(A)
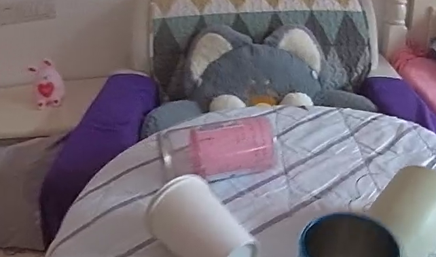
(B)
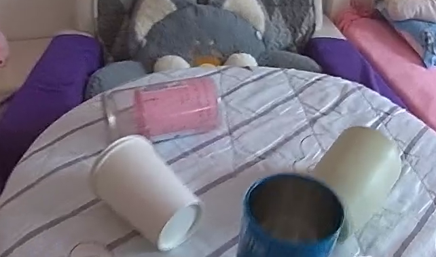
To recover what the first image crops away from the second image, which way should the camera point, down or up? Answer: down
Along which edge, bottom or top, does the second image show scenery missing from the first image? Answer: bottom
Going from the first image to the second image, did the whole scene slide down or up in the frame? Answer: up
